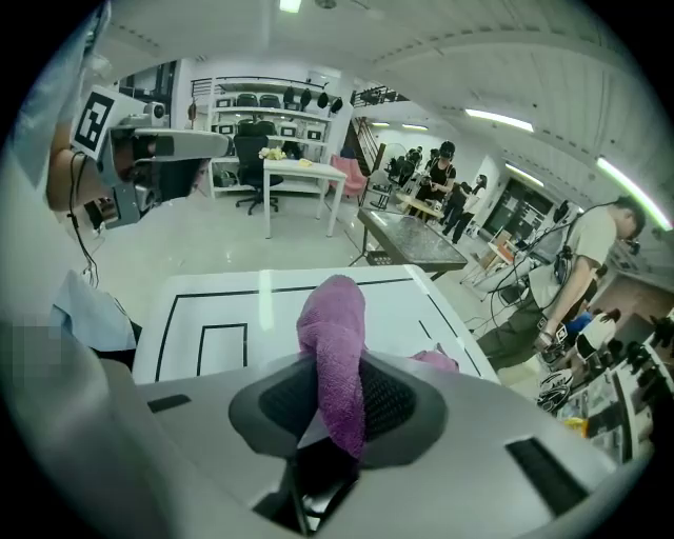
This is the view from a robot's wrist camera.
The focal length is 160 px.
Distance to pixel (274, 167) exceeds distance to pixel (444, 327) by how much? 0.9 meters
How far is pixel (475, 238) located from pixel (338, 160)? 4.9 meters
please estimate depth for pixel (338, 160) 2.8 meters
